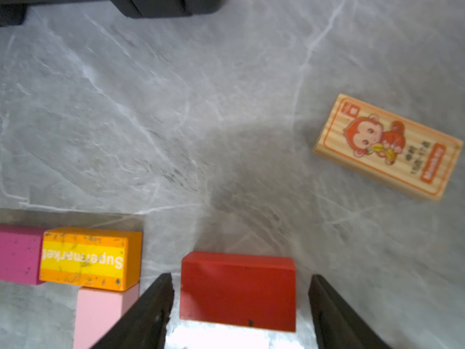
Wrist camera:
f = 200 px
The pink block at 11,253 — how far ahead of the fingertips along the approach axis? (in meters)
Still 0.024 metres.
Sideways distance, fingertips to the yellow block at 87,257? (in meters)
Just about 0.091 metres to the left.
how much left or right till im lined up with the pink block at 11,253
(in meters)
My estimate is 0.144 metres to the left.
